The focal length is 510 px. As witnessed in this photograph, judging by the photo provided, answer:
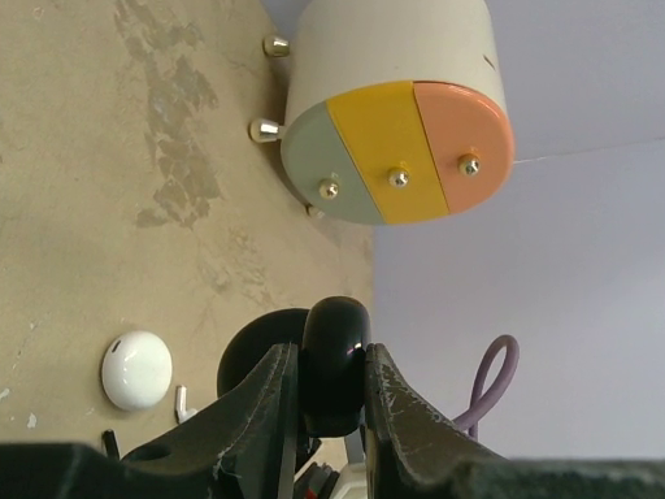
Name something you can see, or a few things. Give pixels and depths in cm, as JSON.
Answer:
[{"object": "glossy black disc", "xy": [337, 324], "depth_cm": 14.6}]

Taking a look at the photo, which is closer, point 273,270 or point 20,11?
point 20,11

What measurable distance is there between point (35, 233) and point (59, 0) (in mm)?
145

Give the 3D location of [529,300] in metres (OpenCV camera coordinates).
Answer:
(0.328, 0.086, 0.823)

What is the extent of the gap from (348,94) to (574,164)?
1.991ft

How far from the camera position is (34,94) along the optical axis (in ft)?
0.945

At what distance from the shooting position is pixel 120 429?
0.313 meters

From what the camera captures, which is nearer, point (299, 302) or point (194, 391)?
point (194, 391)

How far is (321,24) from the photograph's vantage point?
52.4 cm

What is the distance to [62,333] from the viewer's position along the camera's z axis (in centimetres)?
28.4

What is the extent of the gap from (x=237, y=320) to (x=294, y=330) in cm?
30.0

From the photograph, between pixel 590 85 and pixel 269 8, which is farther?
pixel 590 85

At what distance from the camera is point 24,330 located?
0.863 feet

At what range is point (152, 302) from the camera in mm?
356

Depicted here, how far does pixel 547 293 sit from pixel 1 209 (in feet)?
2.525

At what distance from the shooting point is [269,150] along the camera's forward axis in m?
0.564

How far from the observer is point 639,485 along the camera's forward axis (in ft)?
0.102

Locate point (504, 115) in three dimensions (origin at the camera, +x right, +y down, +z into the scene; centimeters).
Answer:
(16.1, -12.5, 46.8)
